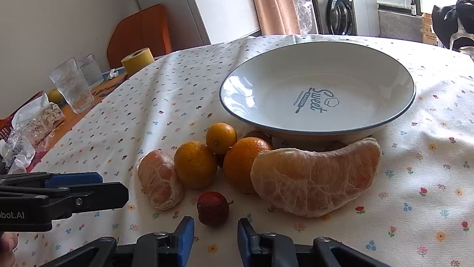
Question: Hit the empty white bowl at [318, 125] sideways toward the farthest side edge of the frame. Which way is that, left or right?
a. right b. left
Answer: b. left

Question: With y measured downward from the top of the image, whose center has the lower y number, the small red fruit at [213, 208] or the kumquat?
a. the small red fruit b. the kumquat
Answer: b. the kumquat

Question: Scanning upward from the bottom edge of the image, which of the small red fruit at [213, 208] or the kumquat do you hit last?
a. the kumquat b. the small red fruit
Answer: a. the kumquat

